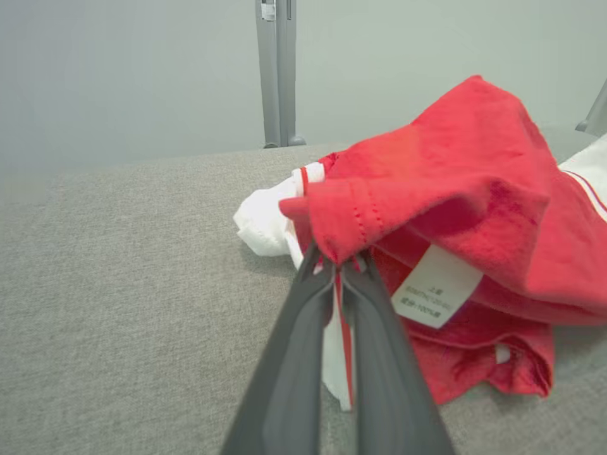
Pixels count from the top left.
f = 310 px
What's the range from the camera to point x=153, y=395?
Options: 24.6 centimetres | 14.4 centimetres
14.4 centimetres
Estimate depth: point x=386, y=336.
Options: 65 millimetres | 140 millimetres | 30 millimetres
65 millimetres
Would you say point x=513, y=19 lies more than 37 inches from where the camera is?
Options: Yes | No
No
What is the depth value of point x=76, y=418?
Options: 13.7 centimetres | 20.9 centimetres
13.7 centimetres
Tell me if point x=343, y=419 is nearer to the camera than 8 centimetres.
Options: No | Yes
No
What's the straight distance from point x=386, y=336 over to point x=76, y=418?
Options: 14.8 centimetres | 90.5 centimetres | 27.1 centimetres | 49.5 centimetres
14.8 centimetres
